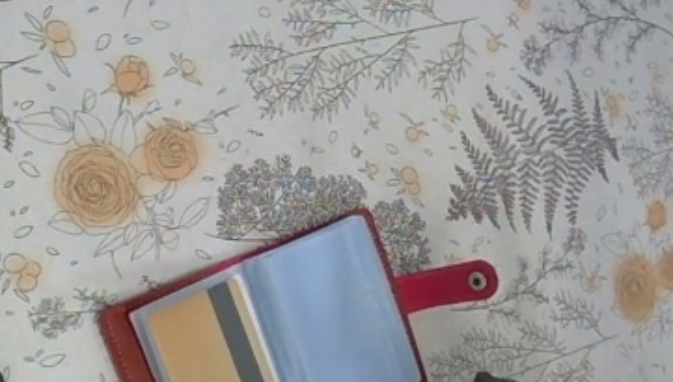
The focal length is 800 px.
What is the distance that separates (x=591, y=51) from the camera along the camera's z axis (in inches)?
22.06

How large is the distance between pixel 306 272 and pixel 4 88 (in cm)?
16.6

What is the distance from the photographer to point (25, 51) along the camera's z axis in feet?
1.155

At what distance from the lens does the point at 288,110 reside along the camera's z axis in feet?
1.385

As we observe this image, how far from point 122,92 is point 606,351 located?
1.134ft

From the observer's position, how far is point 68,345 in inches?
13.33

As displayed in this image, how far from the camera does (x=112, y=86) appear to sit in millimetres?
372

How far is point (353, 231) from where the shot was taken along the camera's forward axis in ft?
1.372

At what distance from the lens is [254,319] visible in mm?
383

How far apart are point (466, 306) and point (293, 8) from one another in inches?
7.55

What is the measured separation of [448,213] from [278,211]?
111mm

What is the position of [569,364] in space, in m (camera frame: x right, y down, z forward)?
(0.143, 0.109, 0.505)

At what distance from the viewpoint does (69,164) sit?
354mm

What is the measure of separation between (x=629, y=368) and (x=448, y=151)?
0.196 meters

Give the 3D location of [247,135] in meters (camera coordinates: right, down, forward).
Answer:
(-0.046, -0.027, 0.407)

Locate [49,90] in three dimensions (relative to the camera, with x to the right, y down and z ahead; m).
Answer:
(-0.129, -0.045, 0.355)

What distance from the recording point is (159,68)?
0.387 metres
